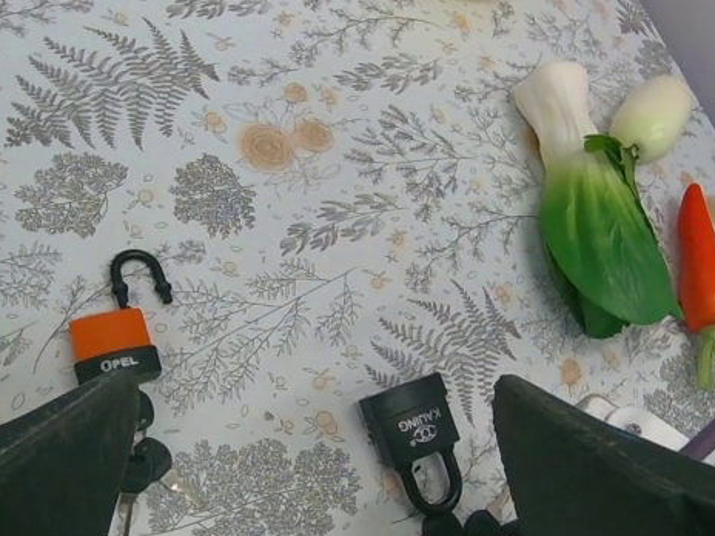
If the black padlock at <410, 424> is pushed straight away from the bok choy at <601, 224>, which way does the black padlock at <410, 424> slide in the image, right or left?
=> left
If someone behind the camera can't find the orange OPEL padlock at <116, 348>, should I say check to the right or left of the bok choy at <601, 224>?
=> left
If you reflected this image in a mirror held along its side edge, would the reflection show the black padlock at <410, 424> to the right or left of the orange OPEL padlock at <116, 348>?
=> left
